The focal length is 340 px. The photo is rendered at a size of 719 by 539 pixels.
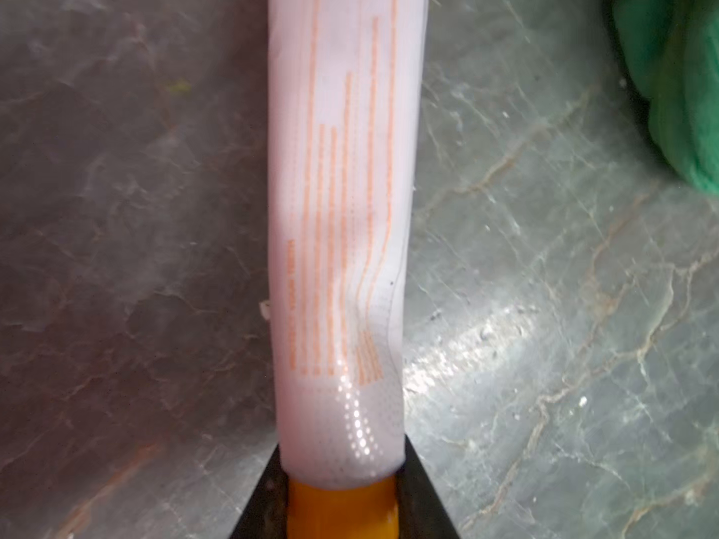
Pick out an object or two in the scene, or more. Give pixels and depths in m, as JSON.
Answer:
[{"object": "white toothpaste tube", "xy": [339, 197], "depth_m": 0.082}]

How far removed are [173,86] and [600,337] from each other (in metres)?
0.20

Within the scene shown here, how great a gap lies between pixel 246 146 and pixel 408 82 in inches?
2.61

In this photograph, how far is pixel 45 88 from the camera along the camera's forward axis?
0.11 meters

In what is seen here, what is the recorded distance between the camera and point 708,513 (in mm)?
162

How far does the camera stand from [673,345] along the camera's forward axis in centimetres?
15.5

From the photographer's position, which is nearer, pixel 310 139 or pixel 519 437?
pixel 310 139

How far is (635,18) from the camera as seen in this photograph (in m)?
0.13

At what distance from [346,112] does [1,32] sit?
0.13 meters

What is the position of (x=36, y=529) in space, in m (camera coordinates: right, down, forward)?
(-0.119, 0.089, 0.119)

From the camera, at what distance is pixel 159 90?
117 millimetres

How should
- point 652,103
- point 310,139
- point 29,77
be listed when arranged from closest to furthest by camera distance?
point 310,139 → point 29,77 → point 652,103

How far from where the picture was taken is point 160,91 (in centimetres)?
11.7

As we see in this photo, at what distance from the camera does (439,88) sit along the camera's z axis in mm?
133

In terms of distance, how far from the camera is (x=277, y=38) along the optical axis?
8.4 cm

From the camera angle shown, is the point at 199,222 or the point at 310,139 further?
the point at 199,222

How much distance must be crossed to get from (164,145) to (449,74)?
0.11 meters

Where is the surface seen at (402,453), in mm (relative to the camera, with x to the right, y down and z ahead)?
(9, 38, 76)
